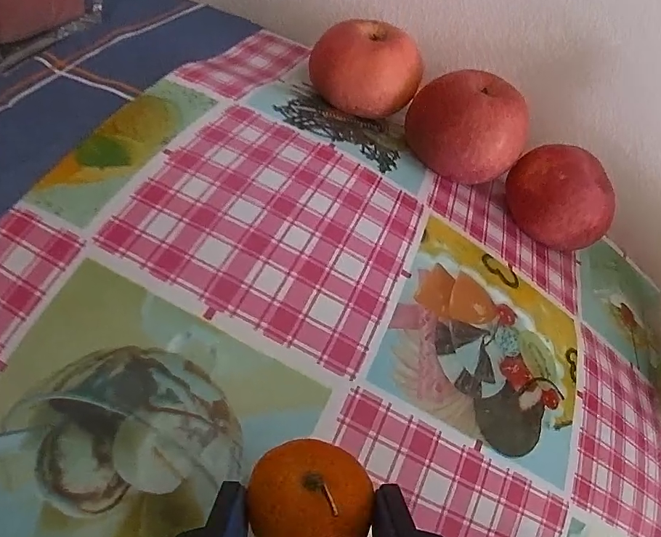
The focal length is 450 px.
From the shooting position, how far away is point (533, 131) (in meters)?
0.324

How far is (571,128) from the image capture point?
309mm

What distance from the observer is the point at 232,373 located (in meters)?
0.155

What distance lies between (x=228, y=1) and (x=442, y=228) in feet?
0.909

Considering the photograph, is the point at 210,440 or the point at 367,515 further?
the point at 210,440

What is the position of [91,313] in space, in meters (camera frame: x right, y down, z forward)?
(-0.089, 0.013, 0.151)

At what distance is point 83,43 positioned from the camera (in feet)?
0.845

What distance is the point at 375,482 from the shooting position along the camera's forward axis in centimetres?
14.9

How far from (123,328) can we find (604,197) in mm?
283

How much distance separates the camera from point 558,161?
255 mm

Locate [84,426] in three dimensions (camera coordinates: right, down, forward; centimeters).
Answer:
(-8.3, 4.9, 12.6)

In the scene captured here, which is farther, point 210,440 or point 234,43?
point 234,43

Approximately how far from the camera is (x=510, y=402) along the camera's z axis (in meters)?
0.190

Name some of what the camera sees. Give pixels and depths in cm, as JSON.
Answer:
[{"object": "stem", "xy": [330, 496], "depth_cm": 9.7}]

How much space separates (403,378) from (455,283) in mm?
66

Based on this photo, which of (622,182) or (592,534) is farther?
(622,182)

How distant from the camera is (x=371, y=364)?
17.6 centimetres

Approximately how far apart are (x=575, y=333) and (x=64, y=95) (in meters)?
0.336
